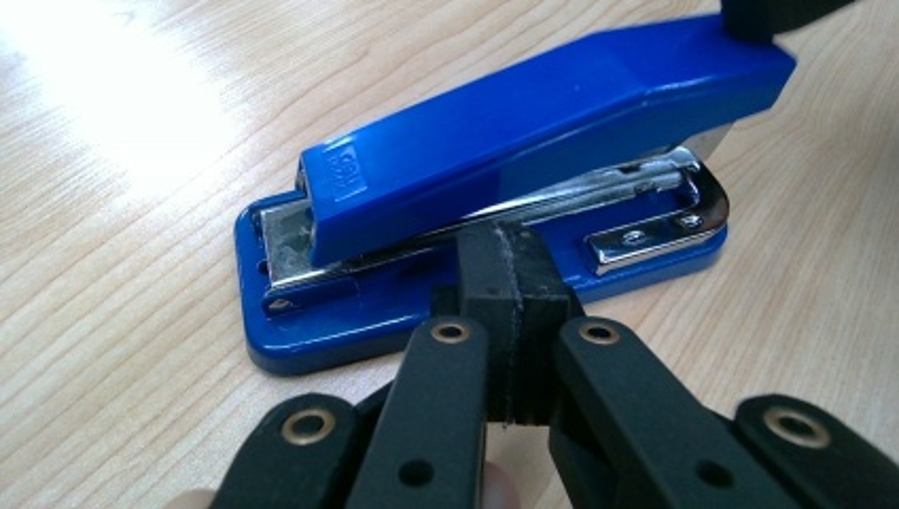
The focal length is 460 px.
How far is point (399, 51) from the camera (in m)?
0.18
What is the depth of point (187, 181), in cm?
14.3
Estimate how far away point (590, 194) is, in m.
0.12
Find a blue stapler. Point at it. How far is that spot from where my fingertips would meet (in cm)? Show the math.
Where the fingertips would meet: pixel (490, 262), depth: about 11.2 cm
Blue stapler: pixel (562, 147), depth: about 9.3 cm
Ahead = object depth - fingertip depth = 9.3 - 11.2 = -1.9 cm
Right of the fingertips: about 1.3 cm
Down from the fingertips: about -2.4 cm
Straight-line distance = sqrt(ahead^2 + right^2 + down^2) = sqrt((-1.9)^2 + 1.3^2 + (-2.4)^2) = 3.3 cm
